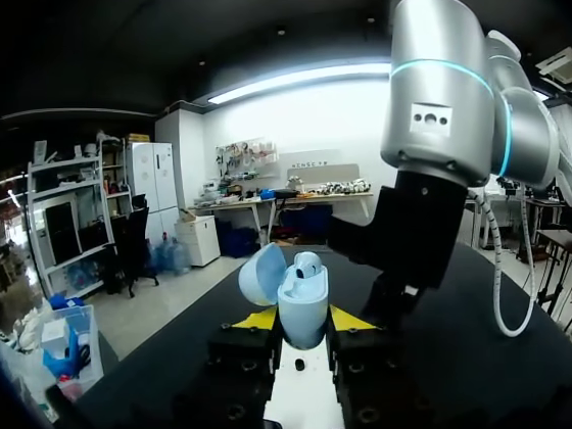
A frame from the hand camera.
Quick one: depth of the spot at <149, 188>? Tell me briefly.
Depth: 2.8 m.
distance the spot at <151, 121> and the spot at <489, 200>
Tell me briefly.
The distance is about 5.7 m.
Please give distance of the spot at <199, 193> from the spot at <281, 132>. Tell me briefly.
I get 1.8 m.
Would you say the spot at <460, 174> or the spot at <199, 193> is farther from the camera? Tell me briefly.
Looks like the spot at <199, 193>.
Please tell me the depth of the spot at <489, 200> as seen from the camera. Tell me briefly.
That's 1.7 m.
